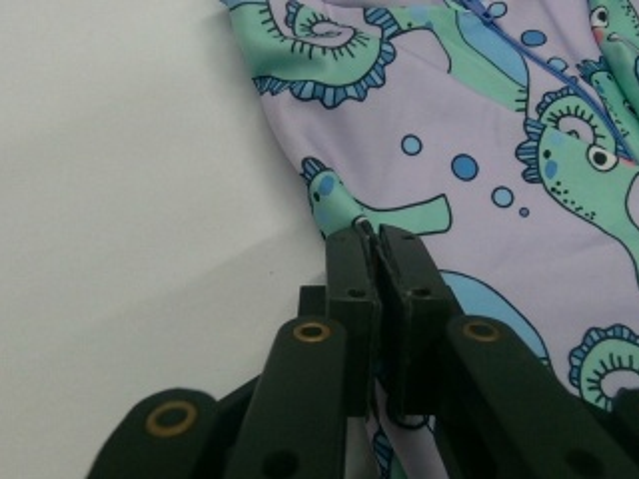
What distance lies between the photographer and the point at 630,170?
11.1cm

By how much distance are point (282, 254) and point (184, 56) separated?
2.92 inches

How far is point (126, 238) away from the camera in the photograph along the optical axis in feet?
0.365

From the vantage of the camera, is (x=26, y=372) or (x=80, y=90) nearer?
(x=26, y=372)

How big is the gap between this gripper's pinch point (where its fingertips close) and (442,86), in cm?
5.3

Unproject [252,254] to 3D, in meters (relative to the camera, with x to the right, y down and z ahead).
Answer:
(-0.017, 0.004, 0.113)

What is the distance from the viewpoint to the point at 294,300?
109mm

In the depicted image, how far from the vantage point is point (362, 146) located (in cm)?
10.5

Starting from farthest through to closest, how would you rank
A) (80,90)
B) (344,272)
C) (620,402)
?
(80,90), (344,272), (620,402)

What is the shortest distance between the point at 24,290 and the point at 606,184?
0.146m

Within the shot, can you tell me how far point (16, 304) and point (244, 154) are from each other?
0.068 metres

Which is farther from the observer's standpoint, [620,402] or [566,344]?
[566,344]

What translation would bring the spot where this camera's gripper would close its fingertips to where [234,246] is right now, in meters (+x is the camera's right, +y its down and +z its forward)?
(-0.033, -0.006, 0.000)

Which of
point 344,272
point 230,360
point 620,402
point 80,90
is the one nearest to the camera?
point 620,402

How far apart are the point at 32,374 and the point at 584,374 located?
0.119 metres

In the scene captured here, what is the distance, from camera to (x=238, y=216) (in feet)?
0.384

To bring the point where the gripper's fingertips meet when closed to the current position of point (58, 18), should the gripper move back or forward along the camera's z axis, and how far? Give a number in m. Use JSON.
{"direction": "forward", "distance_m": 0.025}

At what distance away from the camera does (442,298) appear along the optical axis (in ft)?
0.236

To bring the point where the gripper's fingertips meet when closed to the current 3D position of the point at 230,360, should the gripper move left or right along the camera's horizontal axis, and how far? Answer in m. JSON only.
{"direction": "left", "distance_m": 0.032}

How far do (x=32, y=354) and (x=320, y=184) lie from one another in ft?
0.248

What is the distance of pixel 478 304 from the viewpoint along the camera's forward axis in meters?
0.093

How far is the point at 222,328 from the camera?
0.105 metres

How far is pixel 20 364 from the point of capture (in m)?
0.097

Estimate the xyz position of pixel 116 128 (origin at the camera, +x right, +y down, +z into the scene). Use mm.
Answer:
(-58, -32, 124)

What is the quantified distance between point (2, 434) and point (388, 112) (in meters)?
0.112

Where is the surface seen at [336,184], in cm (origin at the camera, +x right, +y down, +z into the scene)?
(0.4, -1.3, 10.0)

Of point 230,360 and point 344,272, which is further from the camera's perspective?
point 230,360
